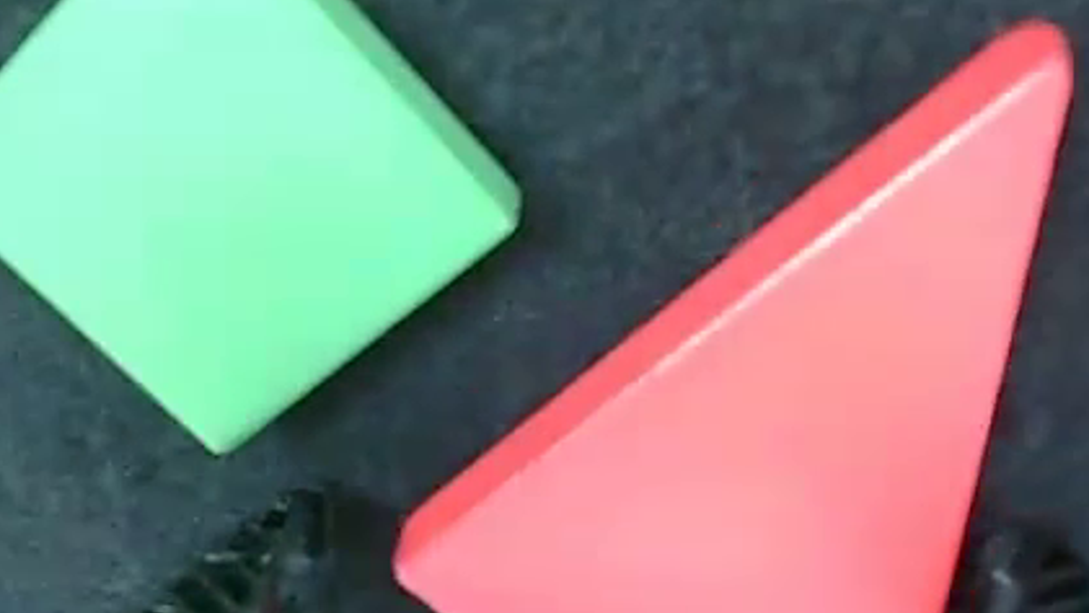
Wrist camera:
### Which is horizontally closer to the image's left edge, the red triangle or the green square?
the green square

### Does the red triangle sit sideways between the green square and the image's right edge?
yes

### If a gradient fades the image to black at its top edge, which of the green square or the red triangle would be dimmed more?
the green square

